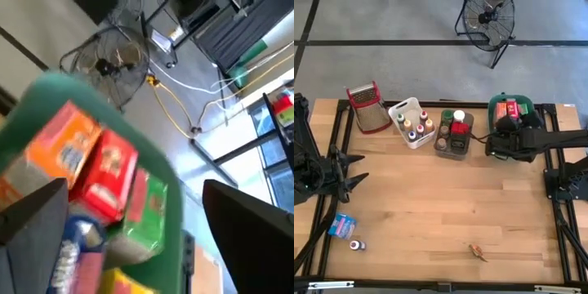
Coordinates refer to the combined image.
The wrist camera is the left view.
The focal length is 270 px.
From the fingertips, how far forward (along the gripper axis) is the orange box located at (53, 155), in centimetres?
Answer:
7.2 cm.
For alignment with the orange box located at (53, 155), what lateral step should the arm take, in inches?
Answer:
2.0 in to the left.
